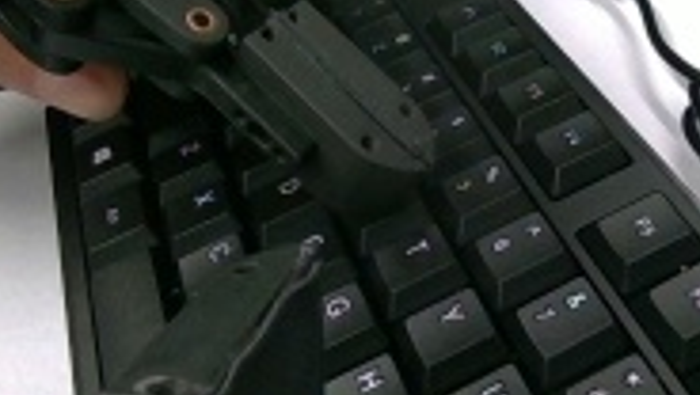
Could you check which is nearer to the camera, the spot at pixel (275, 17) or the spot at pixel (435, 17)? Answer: the spot at pixel (275, 17)
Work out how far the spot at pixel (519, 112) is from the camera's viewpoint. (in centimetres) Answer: 18.2 cm
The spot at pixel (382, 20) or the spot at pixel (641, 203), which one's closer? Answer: the spot at pixel (641, 203)
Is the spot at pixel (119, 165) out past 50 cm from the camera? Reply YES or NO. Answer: NO
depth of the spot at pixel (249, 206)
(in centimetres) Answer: 19.4 cm
